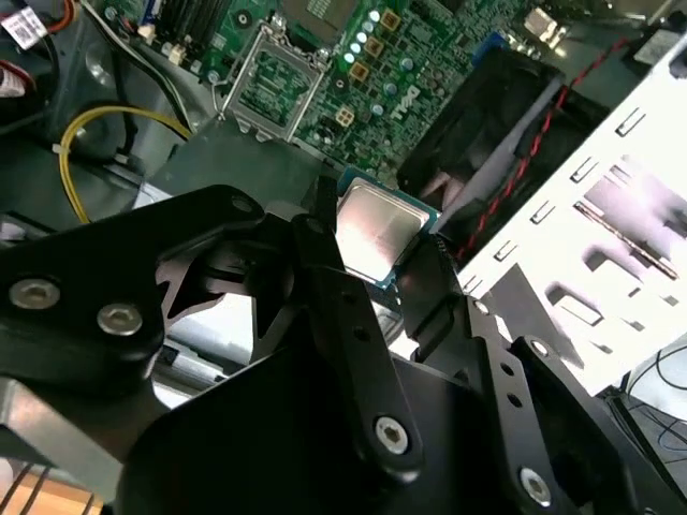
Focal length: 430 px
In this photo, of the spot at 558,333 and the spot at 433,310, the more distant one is the spot at 558,333.
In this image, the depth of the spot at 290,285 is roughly 10 cm.
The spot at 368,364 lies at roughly 7 cm from the camera.
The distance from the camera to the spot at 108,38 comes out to 28 cm.
